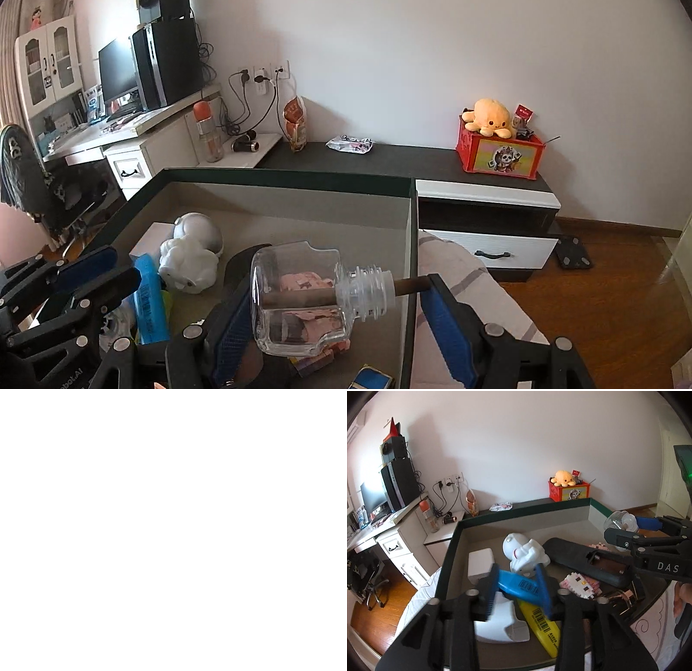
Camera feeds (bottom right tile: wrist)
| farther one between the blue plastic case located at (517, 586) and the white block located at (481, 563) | the white block |
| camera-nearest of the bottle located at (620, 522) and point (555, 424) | the bottle located at (620, 522) |
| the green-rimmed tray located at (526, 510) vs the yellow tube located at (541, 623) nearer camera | the yellow tube |
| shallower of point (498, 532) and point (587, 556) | point (587, 556) |
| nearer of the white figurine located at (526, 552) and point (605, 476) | the white figurine located at (526, 552) |
